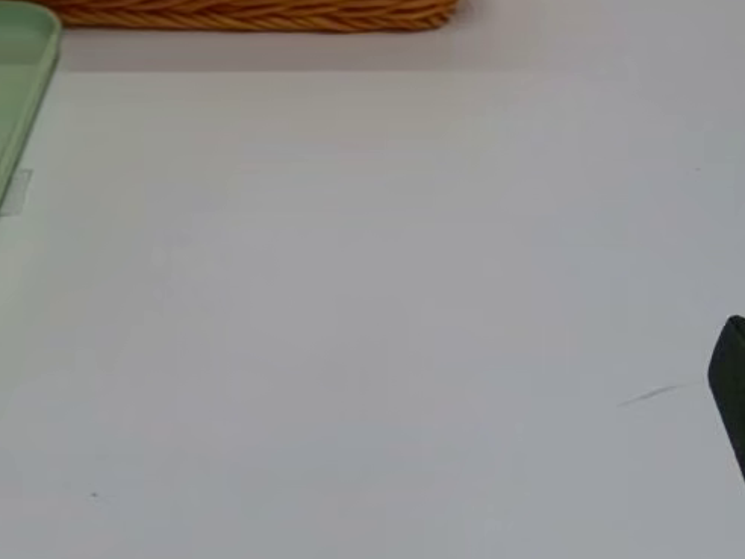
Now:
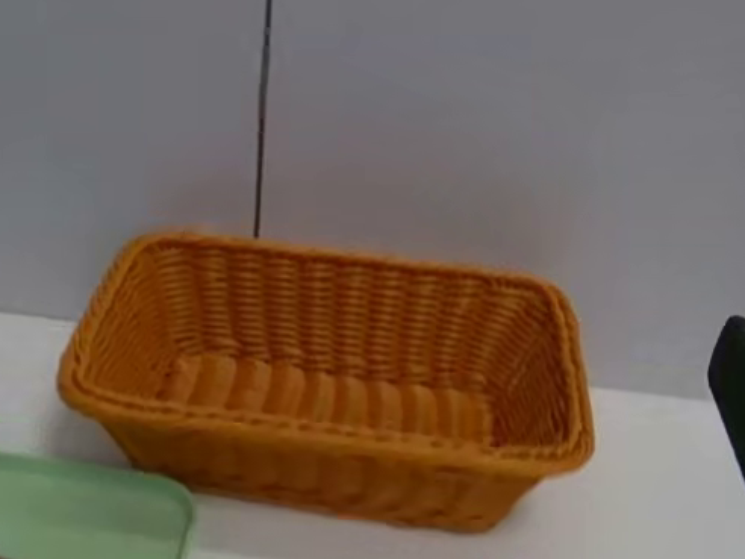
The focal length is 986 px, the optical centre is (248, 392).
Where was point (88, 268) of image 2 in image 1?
out of view
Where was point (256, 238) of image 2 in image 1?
out of view
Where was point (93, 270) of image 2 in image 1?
out of view
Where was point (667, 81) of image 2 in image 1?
out of view
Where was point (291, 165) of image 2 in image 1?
out of view
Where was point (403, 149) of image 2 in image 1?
out of view
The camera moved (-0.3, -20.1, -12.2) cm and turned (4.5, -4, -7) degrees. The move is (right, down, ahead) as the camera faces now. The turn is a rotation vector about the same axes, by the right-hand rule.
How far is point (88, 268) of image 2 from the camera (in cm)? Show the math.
In image 1: out of view, so can't triangulate
Depth ≈ 70.7 cm
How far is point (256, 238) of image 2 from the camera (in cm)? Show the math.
In image 1: out of view, so can't triangulate
Depth ≈ 66.7 cm
